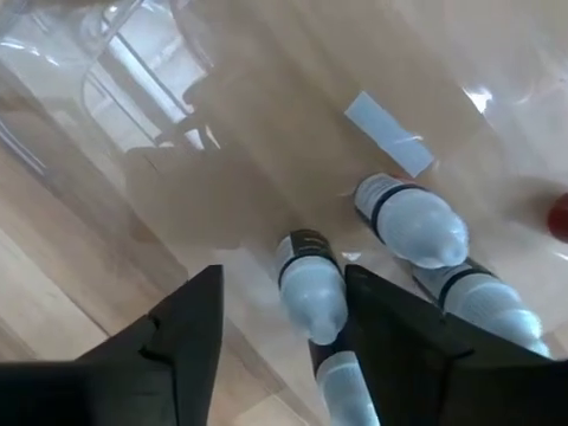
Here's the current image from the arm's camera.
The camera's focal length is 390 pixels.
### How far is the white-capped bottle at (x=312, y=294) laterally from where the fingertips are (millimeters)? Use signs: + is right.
5

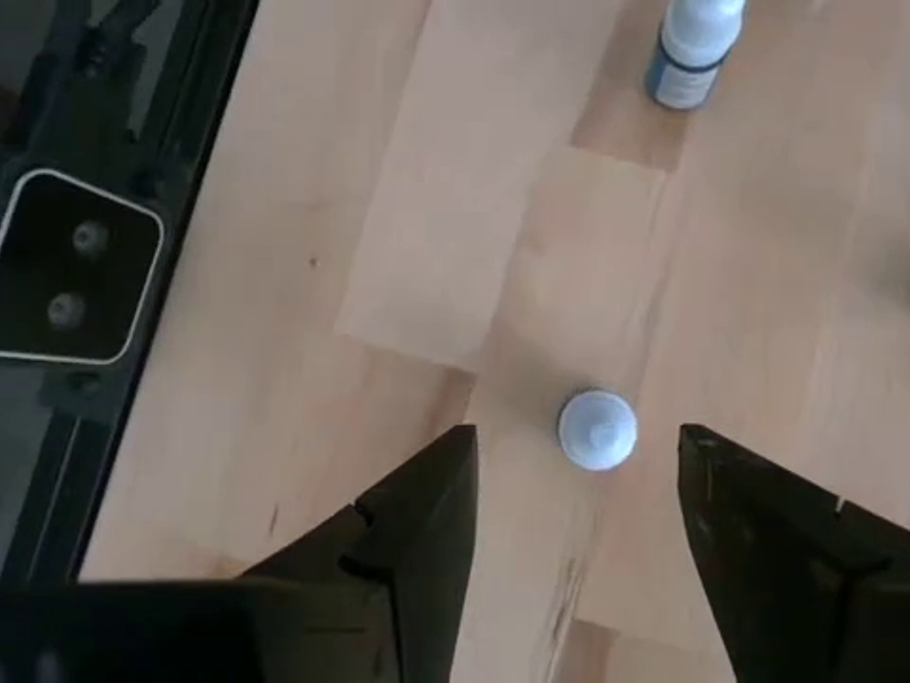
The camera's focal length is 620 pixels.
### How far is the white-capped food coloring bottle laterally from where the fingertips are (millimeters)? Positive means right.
5

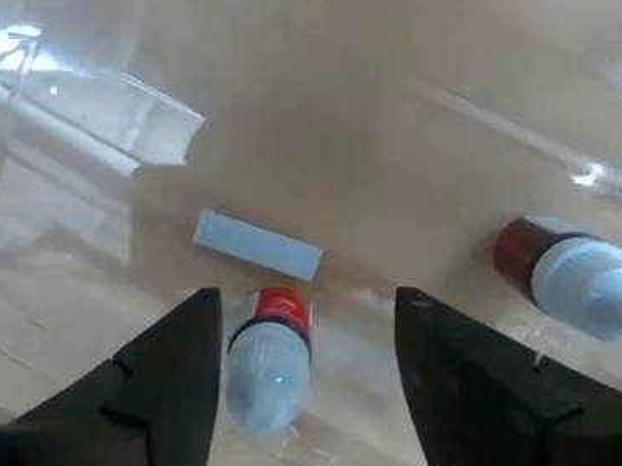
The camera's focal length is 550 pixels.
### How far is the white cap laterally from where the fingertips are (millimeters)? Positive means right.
-9

